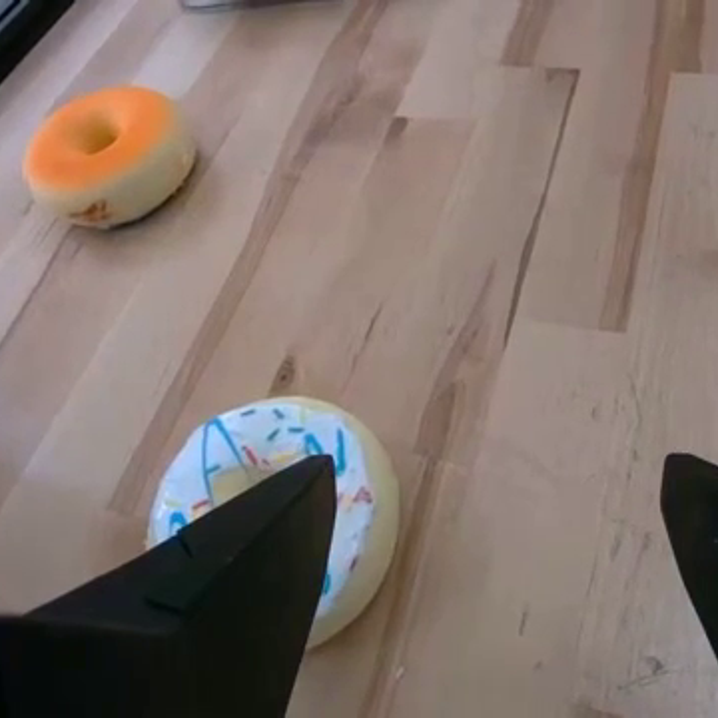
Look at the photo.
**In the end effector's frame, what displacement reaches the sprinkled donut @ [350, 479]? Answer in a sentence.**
From the current fingertip position, the sprinkled donut @ [350, 479] is reached by moving 0.039 m to the left, 0.046 m down and 0.079 m forward.

